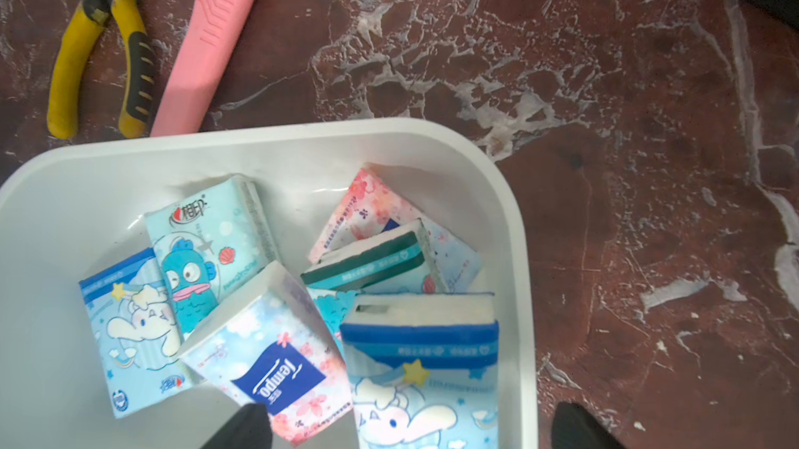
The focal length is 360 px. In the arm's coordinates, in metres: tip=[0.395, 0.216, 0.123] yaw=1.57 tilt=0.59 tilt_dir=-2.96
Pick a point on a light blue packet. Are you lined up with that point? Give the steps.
Light blue packet: at (421, 400)
Where the gripper would land: (419, 390)
Gap right in the image ≈ 0.000 m
Gap up in the image ≈ -0.004 m
Image right, in the arm's axes = (cos(yaw), sin(yaw)) = (cos(1.57), sin(1.57)) = (0.001, 1.000)
Image up, in the arm's axes = (-sin(yaw), cos(yaw)) = (-1.000, 0.001)
Move = gap right · image right + gap up · image up = 0.000 · (0.001, 1.000) + (-0.004) · (-1.000, 0.001) = (0.004, 0.000) m
Goal = tip + move = (0.395, 0.216) + (0.004, 0.000) = (0.399, 0.216) m
Length of the move = √(0.004² + 0.000²) = 0.004 m
Lined up (within 0.02 m)? 0.004 < 0.02, so yes
